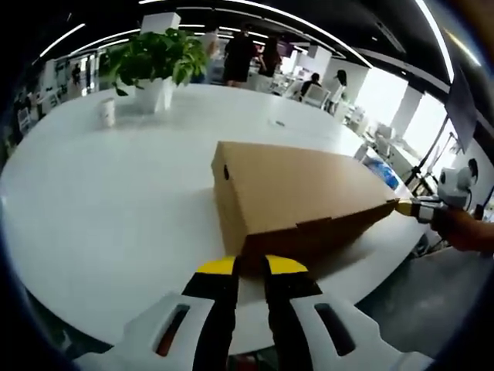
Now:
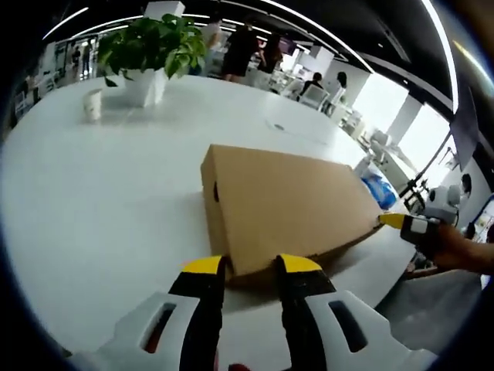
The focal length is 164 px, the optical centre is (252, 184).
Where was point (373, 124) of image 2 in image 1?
[377, 118]
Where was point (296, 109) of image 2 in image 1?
[298, 108]
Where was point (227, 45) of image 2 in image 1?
[226, 53]
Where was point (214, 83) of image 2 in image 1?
[217, 89]
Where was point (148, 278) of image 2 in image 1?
[166, 254]
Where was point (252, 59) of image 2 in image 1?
[252, 64]
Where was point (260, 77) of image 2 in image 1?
[262, 81]
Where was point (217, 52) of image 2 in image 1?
[216, 60]
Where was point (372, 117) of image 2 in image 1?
[375, 111]
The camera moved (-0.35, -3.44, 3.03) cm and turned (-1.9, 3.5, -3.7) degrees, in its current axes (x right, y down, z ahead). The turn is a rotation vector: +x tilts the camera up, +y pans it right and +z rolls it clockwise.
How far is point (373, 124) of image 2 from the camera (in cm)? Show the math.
Match in image 1: (377, 118)
Lens distortion: too large to triangulate
Depth ≈ 373.7 cm
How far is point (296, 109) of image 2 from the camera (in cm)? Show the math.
Match in image 1: (298, 108)
Lens distortion: too large to triangulate
Depth ≈ 87.7 cm
